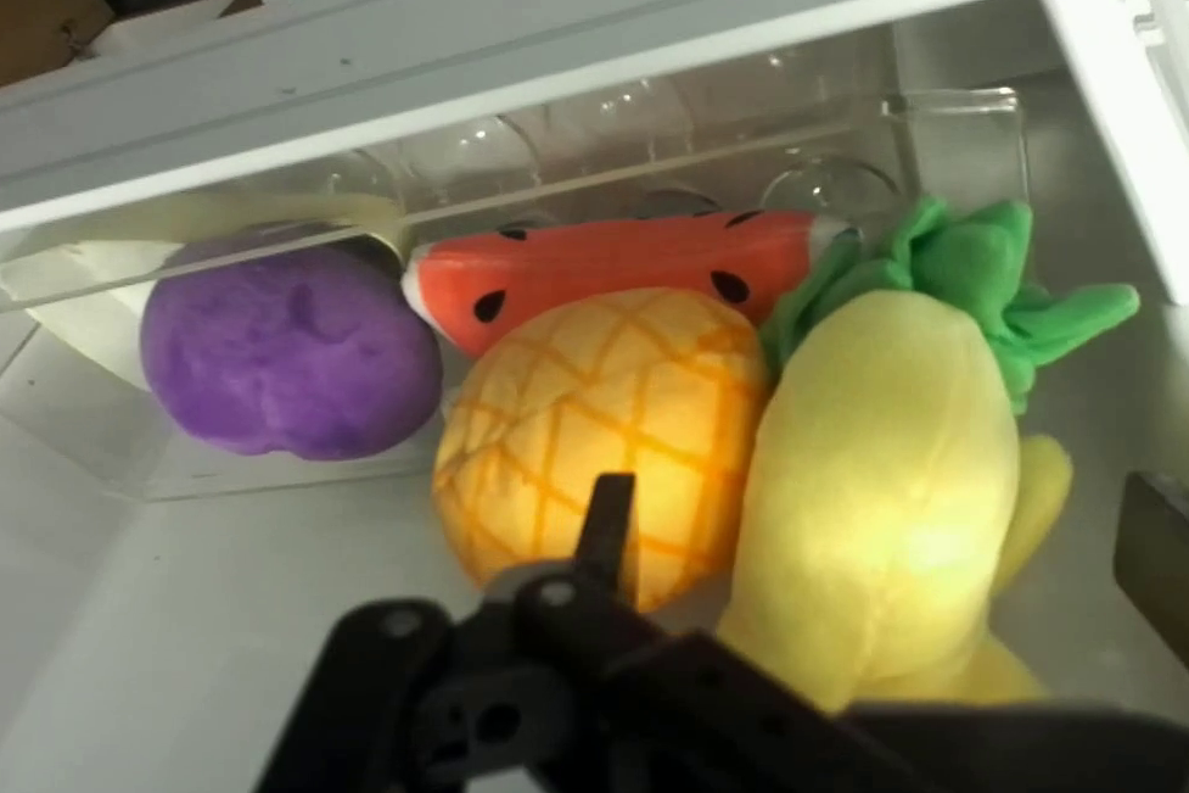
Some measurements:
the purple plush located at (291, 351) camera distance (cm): 25.4
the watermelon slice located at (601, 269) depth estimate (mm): 254
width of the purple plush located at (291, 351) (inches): 3.2
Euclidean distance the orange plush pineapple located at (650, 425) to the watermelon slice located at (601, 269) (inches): 3.0
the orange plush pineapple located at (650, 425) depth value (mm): 192
